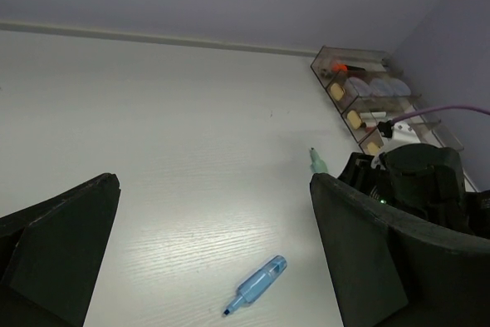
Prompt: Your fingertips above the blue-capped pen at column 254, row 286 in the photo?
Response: Yes.

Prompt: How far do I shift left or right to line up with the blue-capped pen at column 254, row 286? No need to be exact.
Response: Right by 4 cm.

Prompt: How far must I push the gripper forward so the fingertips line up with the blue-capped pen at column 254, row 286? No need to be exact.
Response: Around 4 cm.

